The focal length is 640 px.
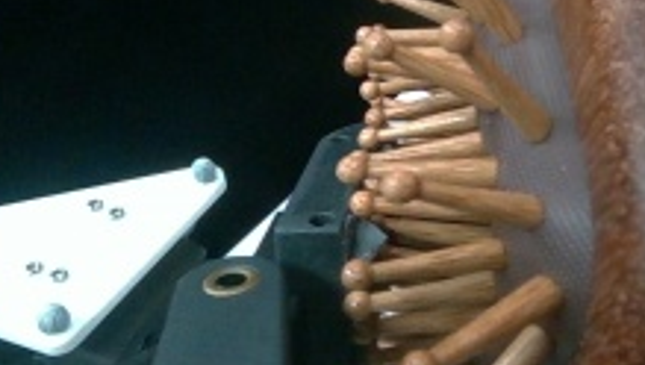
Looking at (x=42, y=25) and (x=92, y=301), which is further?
(x=42, y=25)

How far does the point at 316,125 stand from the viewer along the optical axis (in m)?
1.240

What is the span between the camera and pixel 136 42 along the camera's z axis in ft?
3.434

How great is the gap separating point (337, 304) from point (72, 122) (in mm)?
1027

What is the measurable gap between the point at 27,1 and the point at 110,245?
35.87 inches

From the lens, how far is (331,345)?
0.283 ft

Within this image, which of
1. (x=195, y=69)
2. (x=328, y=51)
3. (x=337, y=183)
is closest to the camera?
(x=337, y=183)

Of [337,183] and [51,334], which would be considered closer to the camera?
[337,183]

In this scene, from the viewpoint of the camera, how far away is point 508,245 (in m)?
0.084

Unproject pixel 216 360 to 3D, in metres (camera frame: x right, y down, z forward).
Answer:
(-0.010, 0.017, 0.067)

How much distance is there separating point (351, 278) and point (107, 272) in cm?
9.5

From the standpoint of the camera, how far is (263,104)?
117.8 cm

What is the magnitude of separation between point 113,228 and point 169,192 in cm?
1.6

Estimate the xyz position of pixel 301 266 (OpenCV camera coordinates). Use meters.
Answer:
(-0.002, 0.011, 0.085)

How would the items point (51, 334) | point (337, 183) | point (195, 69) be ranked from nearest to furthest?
1. point (337, 183)
2. point (51, 334)
3. point (195, 69)

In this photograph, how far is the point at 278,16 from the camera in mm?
1143

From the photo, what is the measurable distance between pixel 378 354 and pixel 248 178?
44.08 inches

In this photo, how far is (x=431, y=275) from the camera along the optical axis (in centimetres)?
8.5

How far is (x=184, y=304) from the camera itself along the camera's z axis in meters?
0.076

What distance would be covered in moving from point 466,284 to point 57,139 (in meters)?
1.036

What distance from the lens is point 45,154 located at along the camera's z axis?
103.3 centimetres

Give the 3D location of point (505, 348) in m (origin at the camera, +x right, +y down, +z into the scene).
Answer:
(0.022, 0.020, 0.075)
